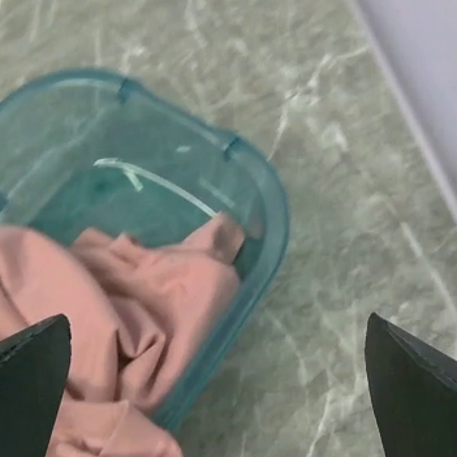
Measured at the fingertips, my distance to the teal plastic bin at x=82, y=150 is 14.3 inches.
Ignoring sideways offset, the cloth at x=139, y=306 is ahead of the fingertips along the tool axis by 4.8 inches.
